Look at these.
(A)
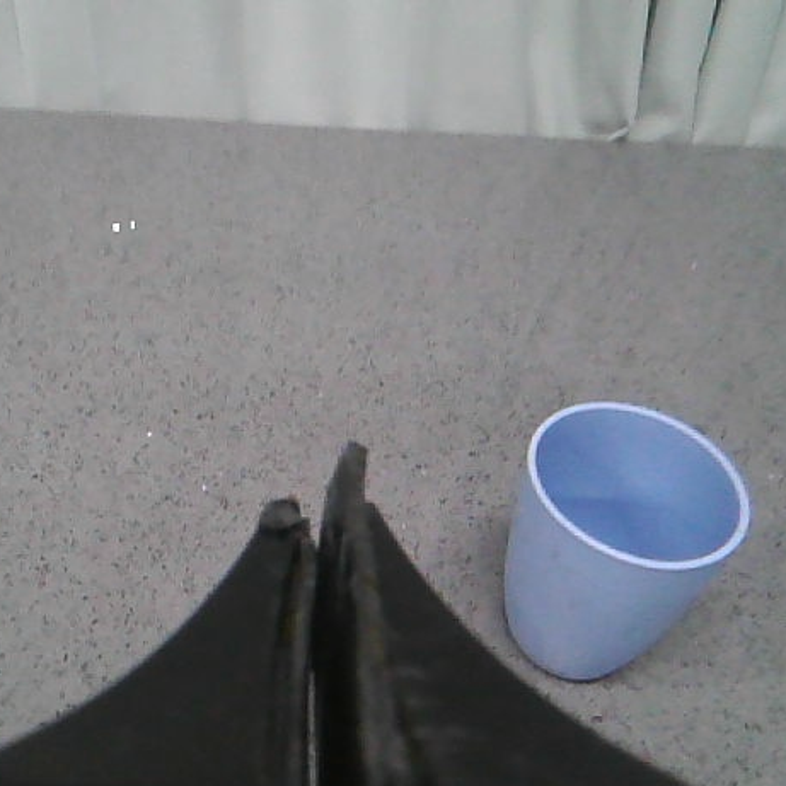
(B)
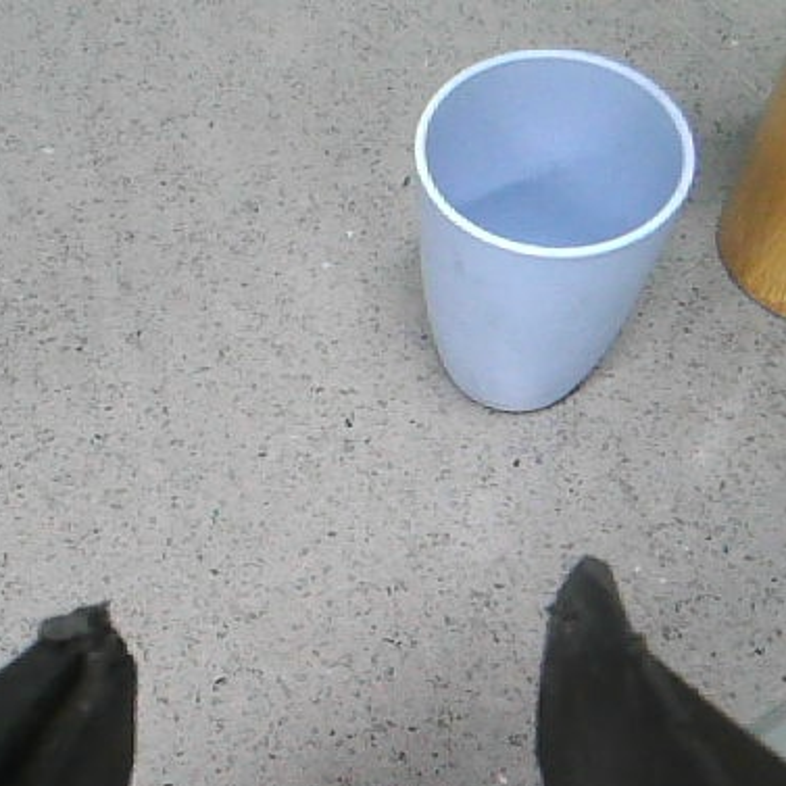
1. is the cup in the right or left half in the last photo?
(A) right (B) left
(A)
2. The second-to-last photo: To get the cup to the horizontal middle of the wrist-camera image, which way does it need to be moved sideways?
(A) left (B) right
(A)
